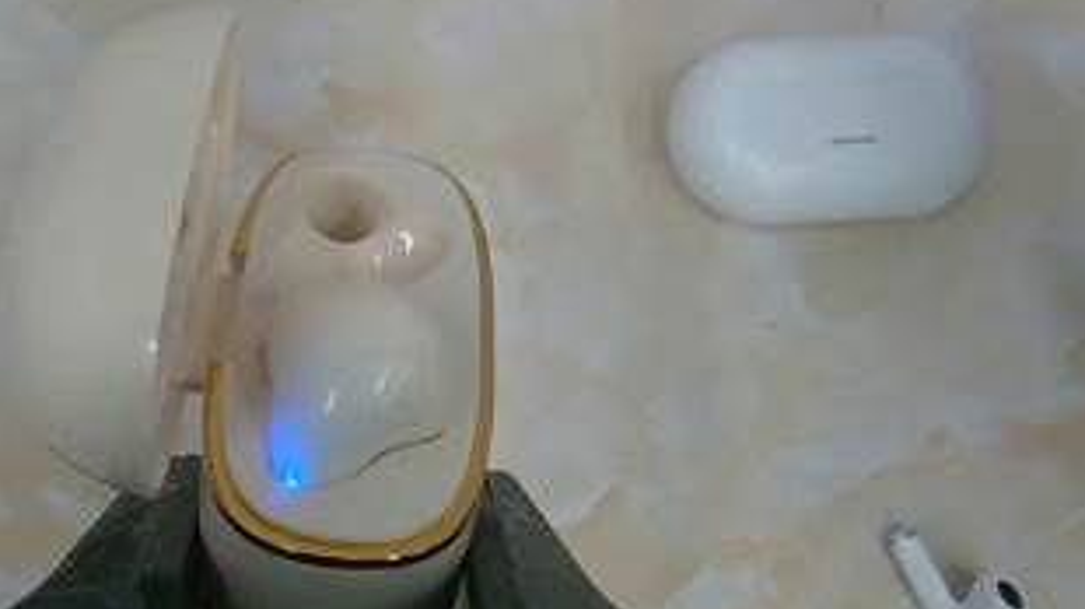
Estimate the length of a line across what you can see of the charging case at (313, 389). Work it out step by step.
Real span ≈ 5.0 cm
Edges: (73, 91), (457, 569)
Span in pixels = sqrt((457 - 73)^2 + (569 - 91)^2) = 613 px
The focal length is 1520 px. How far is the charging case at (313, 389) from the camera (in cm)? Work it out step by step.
Distance = focal length * real span / span in pixels = 1520 * 5.0 / 613 = 12.4 cm
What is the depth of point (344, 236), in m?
0.128
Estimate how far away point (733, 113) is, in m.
0.310
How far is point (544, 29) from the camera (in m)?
0.336
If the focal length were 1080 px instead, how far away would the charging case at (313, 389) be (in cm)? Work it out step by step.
Distance = focal length * real span / span in pixels = 1080 * 5.0 / 613 = 8.8 cm
